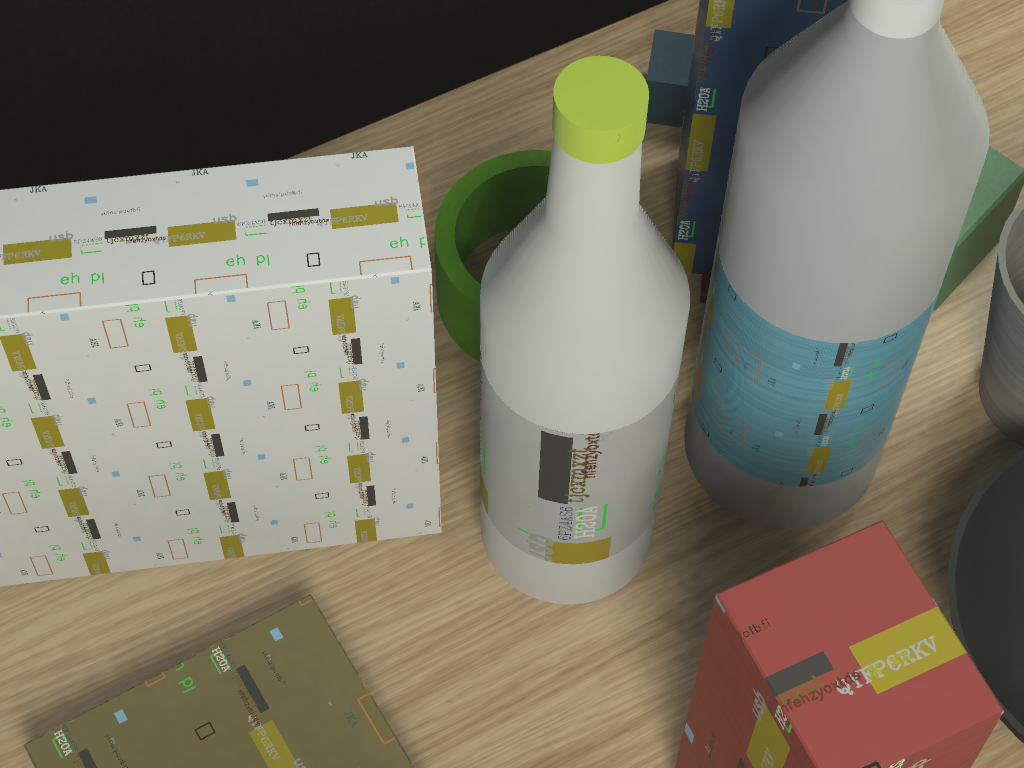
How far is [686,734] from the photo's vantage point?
2.584 ft

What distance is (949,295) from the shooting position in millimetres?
961

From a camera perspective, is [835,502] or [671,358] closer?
[671,358]

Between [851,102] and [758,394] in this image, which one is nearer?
[851,102]

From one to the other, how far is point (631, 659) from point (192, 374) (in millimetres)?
236

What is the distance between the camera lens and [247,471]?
824 mm

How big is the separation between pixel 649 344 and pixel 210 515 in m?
0.230

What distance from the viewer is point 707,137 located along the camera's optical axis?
877 mm

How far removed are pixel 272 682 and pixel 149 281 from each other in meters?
0.196

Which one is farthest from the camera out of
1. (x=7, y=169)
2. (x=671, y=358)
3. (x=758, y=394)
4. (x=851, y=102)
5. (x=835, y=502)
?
(x=7, y=169)

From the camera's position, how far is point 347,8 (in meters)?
1.410

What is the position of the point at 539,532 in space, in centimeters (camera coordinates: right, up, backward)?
(1.1, -6.0, -82.6)

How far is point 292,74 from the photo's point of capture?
4.714ft

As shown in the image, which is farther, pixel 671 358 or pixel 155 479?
pixel 155 479

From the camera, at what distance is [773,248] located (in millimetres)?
734

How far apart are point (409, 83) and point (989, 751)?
0.811 metres

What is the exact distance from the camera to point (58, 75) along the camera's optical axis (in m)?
1.319

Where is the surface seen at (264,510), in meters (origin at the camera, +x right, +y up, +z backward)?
(-0.104, -0.053, -0.854)

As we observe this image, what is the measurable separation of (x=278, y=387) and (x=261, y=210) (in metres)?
0.076

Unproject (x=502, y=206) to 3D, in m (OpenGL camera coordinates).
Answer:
(-0.004, 0.083, -0.961)

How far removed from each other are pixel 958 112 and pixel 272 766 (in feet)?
1.200

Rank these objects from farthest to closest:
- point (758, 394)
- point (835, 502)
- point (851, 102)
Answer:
1. point (835, 502)
2. point (758, 394)
3. point (851, 102)

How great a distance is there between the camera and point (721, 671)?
71.0 centimetres
